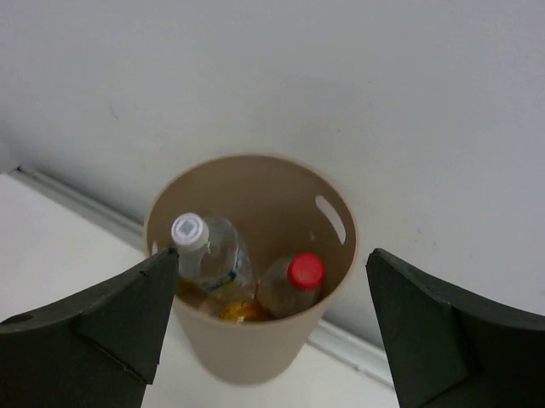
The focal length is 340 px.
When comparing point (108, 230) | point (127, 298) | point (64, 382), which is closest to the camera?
point (64, 382)

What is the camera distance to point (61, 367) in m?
0.07

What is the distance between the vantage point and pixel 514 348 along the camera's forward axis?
0.06m

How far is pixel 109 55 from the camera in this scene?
1.306 feet

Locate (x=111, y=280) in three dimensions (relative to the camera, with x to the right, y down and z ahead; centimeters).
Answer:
(-5.3, 2.3, 10.5)

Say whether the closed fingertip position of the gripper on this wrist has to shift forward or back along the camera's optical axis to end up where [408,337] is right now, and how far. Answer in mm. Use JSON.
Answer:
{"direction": "back", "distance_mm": 43}

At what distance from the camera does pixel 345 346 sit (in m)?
0.49

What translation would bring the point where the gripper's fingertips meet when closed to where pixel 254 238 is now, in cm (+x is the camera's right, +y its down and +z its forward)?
(-2.9, 1.8, 28.8)

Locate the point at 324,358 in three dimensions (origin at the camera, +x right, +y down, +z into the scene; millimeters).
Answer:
(65, 211, 469)

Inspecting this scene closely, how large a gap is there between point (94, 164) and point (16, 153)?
0.916 ft

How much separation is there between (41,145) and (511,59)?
739 millimetres

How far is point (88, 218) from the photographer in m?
0.60

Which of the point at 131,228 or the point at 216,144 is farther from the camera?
the point at 131,228

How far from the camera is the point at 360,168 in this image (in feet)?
1.09

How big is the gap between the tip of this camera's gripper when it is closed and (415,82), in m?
0.20

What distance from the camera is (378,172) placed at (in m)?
0.33

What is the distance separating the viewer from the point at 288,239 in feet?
1.38

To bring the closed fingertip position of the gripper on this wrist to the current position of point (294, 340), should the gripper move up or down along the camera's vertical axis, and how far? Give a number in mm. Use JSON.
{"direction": "down", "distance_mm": 103}

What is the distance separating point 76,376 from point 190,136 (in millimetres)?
376

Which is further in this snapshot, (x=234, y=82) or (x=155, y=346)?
(x=234, y=82)

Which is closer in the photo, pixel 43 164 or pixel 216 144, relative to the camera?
pixel 216 144

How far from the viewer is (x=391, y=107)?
0.28m

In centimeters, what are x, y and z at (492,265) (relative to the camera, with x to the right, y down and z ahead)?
(21.5, 5.8, 33.3)

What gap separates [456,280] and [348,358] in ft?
0.65

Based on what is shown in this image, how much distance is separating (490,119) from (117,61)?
1.307ft

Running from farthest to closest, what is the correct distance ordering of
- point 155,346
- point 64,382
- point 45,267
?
point 45,267
point 155,346
point 64,382

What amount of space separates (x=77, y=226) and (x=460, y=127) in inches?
23.35
